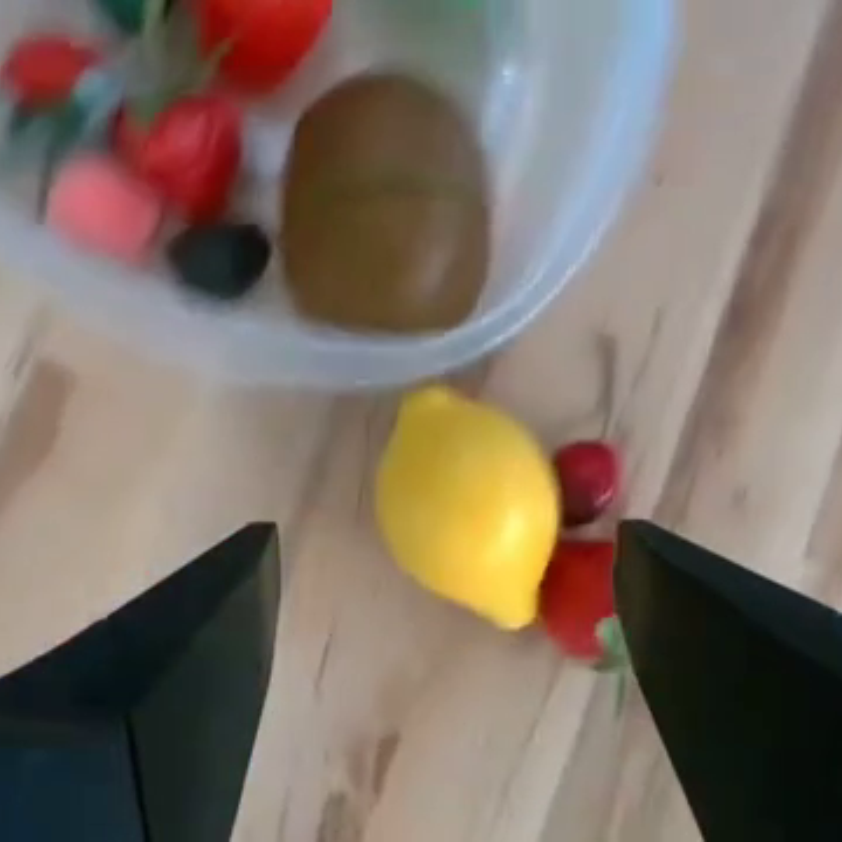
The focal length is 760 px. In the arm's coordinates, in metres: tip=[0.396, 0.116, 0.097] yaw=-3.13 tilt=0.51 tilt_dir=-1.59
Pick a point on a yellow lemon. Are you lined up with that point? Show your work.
Yellow lemon: pixel (466, 508)
Going straight down, the gripper lands at: (426, 549)
Error right in the picture ≈ 0.009 m
Error up in the picture ≈ 0.009 m
Picture right, in the arm's axes = (cos(yaw), sin(yaw)) = (cos(-3.13), sin(-3.13)) = (-1.000, -0.012)
Picture up, in the arm's axes = (-sin(yaw), cos(yaw)) = (0.012, -1.000)
Move = error right · picture right + error up · picture up = 0.009 · (-1.000, -0.012) + 0.009 · (0.012, -1.000) = (-0.009, -0.009) m
New position = tip + move = (0.396, 0.116) + (-0.009, -0.009) = (0.387, 0.107) m
Length of the move = √((-0.009)² + (-0.009)²) = 0.013 m
Lined up (within 0.02 m)? 0.013 < 0.02, so yes
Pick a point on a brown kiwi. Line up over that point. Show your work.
Brown kiwi: pixel (384, 206)
Going straight down, the gripper lands at: (426, 549)
Error right in the picture ≈ -0.010 m
Error up in the picture ≈ 0.073 m
Picture right, in the arm's axes = (cos(yaw), sin(yaw)) = (cos(-3.13), sin(-3.13)) = (-1.000, -0.012)
Picture up, in the arm's axes = (-sin(yaw), cos(yaw)) = (0.012, -1.000)
Move = error right · picture right + error up · picture up = -0.010 · (-1.000, -0.012) + 0.073 · (0.012, -1.000) = (0.011, -0.073) m
New position = tip + move = (0.396, 0.116) + (0.011, -0.073) = (0.407, 0.043) m
Length of the move = √(0.011² + (-0.073)²) = 0.074 m
Already lined up (within 0.02 m)? 0.074 ≥ 0.02, so no
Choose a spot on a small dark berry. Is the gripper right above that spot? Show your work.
Small dark berry: pixel (221, 258)
Going straight down, the gripper lands at: (426, 549)
Error right in the picture ≈ -0.050 m
Error up in the picture ≈ 0.071 m
Picture right, in the arm's axes = (cos(yaw), sin(yaw)) = (cos(-3.13), sin(-3.13)) = (-1.000, -0.012)
Picture up, in the arm's axes = (-sin(yaw), cos(yaw)) = (0.012, -1.000)
Move = error right · picture right + error up · picture up = -0.050 · (-1.000, -0.012) + 0.071 · (0.012, -1.000) = (0.051, -0.070) m
New position = tip + move = (0.396, 0.116) + (0.051, -0.070) = (0.447, 0.046) m
Length of the move = √(0.051² + (-0.070)²) = 0.087 m
Lined up (within 0.02 m)? 0.087 ≥ 0.02, so no
